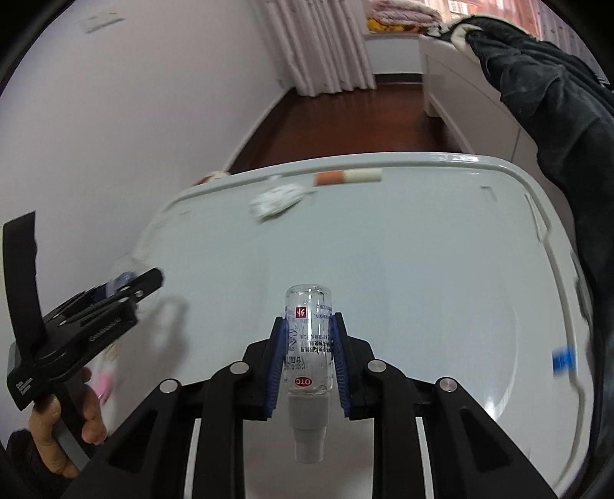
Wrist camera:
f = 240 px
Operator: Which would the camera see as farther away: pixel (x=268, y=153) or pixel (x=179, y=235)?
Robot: pixel (x=268, y=153)
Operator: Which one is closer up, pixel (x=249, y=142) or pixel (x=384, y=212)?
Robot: pixel (x=384, y=212)
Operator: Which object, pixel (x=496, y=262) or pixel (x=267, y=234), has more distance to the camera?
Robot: pixel (x=267, y=234)
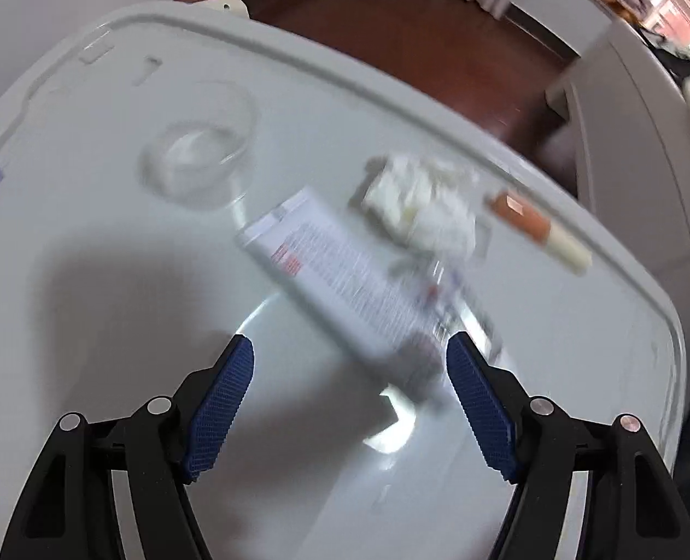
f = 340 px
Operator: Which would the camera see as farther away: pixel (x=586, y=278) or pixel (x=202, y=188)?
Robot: pixel (x=586, y=278)
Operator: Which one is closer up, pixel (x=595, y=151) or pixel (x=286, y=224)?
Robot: pixel (x=286, y=224)
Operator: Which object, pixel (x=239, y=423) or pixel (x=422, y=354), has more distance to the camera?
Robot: pixel (x=422, y=354)
